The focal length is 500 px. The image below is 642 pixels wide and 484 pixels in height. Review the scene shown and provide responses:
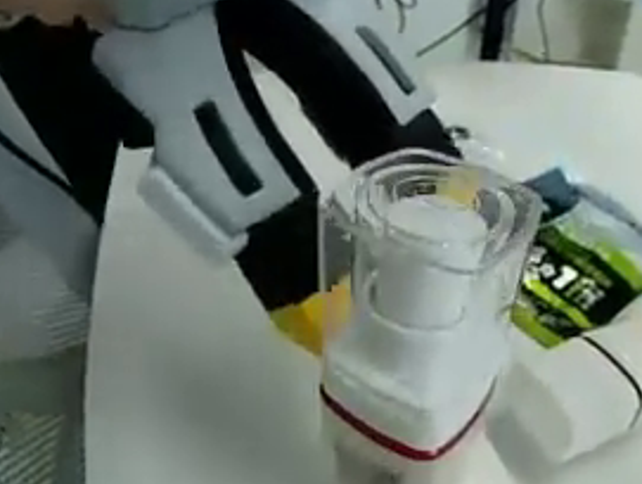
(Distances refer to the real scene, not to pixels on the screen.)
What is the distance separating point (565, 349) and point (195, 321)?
16.0 cm

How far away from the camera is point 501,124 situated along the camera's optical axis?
0.42m

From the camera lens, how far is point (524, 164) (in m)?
0.35

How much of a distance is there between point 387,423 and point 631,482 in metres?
0.12

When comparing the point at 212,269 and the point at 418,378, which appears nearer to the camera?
the point at 418,378

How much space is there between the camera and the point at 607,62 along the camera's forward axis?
3078mm

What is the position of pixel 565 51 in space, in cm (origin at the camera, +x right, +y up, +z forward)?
(173.4, 149.6, 325.9)

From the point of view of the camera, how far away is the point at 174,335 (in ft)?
0.72

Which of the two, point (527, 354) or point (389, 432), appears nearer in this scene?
point (389, 432)

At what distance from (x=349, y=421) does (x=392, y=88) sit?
98 millimetres

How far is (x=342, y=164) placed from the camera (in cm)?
35.0

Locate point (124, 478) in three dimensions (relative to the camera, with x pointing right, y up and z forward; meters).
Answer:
(-0.076, -0.083, 0.162)

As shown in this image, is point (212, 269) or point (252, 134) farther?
point (212, 269)

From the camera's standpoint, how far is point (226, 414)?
185 millimetres

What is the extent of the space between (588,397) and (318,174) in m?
0.23

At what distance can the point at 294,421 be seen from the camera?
181mm

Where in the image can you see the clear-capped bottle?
[415, 352]

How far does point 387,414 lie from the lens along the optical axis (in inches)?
3.95
